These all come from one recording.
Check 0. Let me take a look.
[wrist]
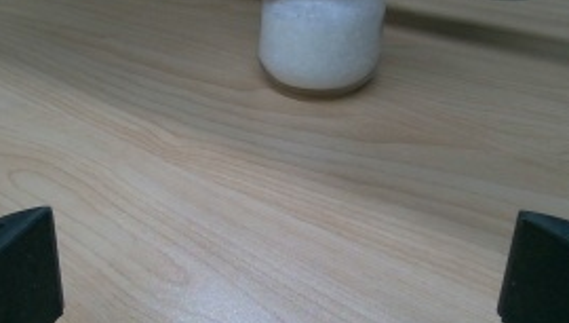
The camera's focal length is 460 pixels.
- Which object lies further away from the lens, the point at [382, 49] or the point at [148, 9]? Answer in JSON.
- {"answer": "point at [148, 9]"}
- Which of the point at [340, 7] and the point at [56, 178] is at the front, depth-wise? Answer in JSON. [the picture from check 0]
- {"answer": "point at [56, 178]"}
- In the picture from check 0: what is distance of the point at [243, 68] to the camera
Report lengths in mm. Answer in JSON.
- {"answer_mm": 236}
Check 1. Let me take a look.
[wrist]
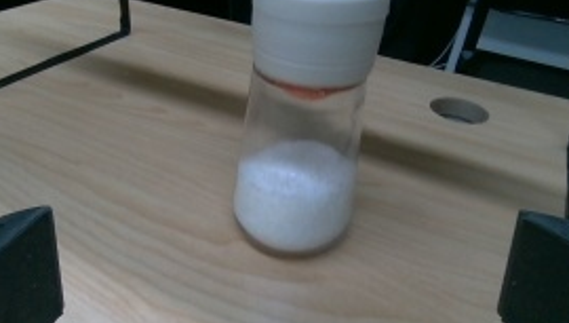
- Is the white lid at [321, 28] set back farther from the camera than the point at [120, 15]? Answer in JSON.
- {"answer": false}
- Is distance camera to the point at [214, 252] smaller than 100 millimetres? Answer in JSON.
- {"answer": false}
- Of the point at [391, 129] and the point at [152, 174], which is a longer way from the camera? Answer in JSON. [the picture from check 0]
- {"answer": "point at [391, 129]"}
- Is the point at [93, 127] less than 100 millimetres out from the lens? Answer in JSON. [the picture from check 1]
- {"answer": false}
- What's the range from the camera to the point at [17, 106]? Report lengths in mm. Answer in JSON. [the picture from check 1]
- {"answer_mm": 305}
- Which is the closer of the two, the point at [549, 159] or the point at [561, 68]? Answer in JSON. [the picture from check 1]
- {"answer": "point at [549, 159]"}
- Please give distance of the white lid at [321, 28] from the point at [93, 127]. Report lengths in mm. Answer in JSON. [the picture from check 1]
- {"answer_mm": 187}
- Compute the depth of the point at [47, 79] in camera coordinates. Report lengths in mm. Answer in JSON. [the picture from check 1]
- {"answer_mm": 344}
